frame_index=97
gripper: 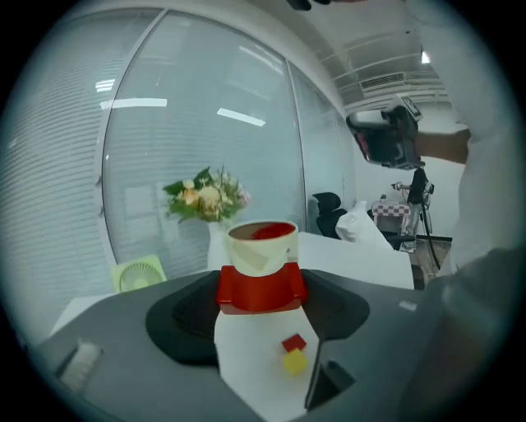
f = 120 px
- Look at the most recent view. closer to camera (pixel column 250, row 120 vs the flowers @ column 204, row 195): The flowers @ column 204, row 195.
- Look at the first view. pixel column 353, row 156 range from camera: 2.161 m.
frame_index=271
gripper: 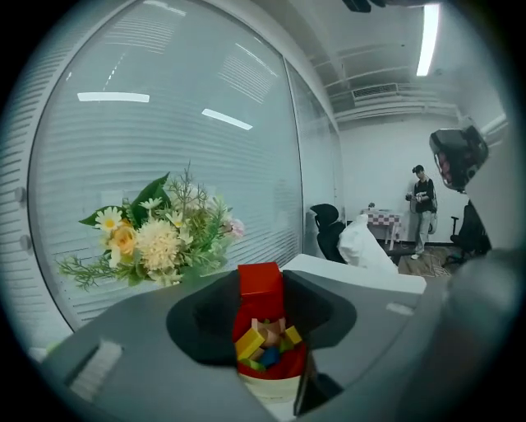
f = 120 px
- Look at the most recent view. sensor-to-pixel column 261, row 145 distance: 0.503 m.
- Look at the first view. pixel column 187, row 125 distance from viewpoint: 0.397 m.
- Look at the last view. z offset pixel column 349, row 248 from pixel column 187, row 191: 0.460 m.
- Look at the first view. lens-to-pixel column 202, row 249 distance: 0.465 m.
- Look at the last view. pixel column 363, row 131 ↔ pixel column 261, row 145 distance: 3.077 m.
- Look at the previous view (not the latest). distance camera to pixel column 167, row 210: 0.381 m.
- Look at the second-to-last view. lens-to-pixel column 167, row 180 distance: 0.375 m.
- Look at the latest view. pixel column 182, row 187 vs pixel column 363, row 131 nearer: Pixel column 182, row 187.
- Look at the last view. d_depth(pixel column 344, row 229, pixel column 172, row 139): 0.495 m.
